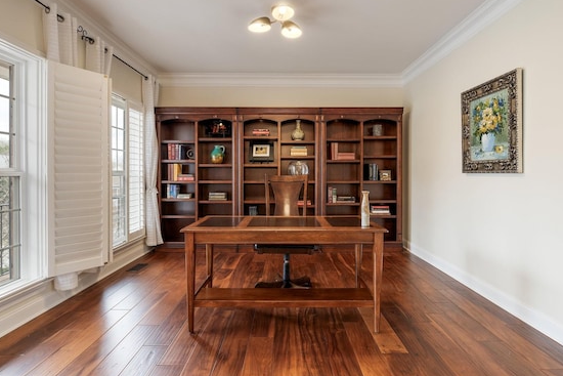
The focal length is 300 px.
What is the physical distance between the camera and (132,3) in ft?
8.78

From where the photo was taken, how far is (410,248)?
4374 mm

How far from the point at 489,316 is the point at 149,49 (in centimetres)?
445

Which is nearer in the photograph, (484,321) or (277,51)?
(484,321)

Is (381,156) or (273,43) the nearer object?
(273,43)

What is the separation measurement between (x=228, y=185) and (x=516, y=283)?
146 inches

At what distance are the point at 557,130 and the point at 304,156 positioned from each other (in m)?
2.97

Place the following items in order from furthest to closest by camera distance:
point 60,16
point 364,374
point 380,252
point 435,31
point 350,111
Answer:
point 350,111
point 435,31
point 60,16
point 380,252
point 364,374

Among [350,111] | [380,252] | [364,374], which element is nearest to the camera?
[364,374]

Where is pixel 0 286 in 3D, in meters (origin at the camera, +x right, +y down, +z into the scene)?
(-2.06, 0.72, 2.29)

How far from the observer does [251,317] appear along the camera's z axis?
7.87 feet

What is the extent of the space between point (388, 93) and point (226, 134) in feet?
8.51

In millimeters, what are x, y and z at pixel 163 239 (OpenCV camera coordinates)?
(-1782, 767, 4632)

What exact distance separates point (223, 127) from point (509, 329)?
3.91 metres

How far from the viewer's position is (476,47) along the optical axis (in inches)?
112

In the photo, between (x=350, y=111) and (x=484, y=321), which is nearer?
(x=484, y=321)

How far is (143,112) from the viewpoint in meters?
4.23

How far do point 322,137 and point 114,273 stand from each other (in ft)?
10.3

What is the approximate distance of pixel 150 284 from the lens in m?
3.13

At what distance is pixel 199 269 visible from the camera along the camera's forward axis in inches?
143

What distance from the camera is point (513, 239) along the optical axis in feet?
7.95

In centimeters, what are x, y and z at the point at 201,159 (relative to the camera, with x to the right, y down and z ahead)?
(-123, -45, 468)

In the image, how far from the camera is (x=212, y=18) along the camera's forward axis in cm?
292
